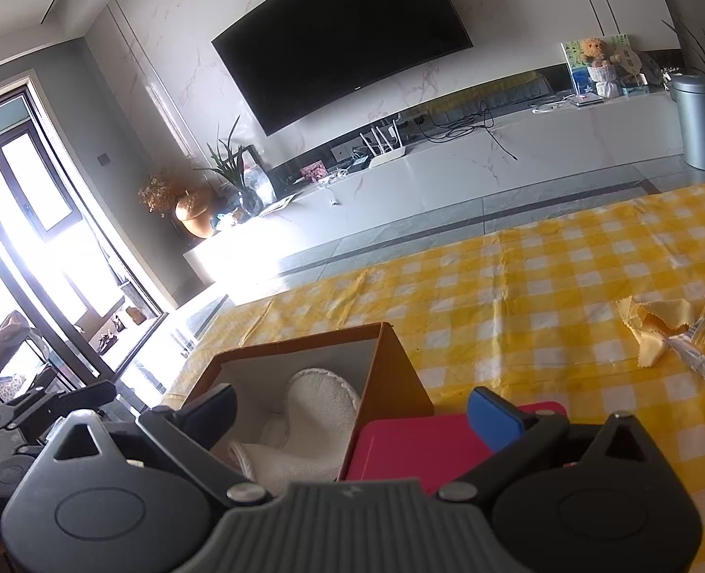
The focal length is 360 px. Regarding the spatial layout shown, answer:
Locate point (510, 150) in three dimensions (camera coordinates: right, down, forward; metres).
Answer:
(0.670, -0.587, 1.355)

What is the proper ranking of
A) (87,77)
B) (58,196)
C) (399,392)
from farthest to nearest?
1. (58,196)
2. (87,77)
3. (399,392)

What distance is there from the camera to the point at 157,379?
1661mm

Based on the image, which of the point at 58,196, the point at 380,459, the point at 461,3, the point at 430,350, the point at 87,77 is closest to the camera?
the point at 380,459

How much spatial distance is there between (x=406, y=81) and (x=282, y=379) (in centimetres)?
162.6

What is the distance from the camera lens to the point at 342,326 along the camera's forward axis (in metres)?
0.495

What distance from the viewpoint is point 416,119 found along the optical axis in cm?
163.2

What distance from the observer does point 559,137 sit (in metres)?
1.245

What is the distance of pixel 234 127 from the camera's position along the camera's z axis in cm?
183.8

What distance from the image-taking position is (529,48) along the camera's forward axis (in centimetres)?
123.3

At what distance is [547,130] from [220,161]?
168.4 cm

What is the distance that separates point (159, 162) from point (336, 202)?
4.658ft

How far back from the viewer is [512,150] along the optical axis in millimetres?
1354

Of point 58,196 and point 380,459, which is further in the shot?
point 58,196

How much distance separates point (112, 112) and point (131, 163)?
456mm

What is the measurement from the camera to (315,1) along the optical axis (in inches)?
49.93

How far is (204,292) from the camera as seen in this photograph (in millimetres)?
2340

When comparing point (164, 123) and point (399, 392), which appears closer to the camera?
point (399, 392)

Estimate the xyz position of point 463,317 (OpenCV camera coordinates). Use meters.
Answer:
(0.125, 0.035, 0.395)

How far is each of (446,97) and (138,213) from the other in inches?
82.28

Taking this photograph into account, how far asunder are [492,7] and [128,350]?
119.60 inches

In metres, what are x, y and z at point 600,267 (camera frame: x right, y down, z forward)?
(0.284, -0.026, 0.341)

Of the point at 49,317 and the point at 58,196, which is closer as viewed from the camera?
the point at 49,317
